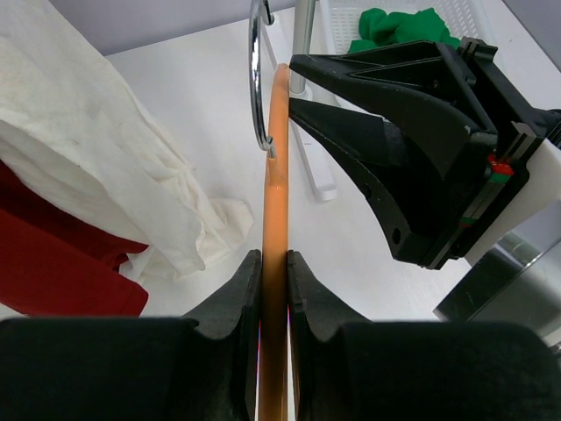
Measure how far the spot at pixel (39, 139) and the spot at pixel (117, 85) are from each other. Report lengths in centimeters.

36.9 cm

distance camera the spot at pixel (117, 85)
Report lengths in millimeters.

458 mm

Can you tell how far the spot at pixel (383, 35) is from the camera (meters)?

0.562 m

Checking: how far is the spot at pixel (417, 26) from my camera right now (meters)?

0.501 m

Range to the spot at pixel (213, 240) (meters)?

0.482 m

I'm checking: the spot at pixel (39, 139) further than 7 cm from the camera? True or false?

true

